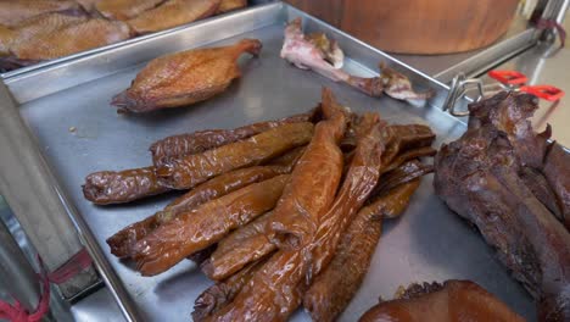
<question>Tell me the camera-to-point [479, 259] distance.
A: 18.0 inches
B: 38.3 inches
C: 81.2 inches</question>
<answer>A: 18.0 inches</answer>
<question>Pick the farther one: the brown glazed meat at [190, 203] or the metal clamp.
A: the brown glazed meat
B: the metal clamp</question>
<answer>B: the metal clamp</answer>
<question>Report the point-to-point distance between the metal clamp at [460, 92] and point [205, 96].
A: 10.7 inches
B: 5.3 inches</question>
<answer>A: 10.7 inches</answer>
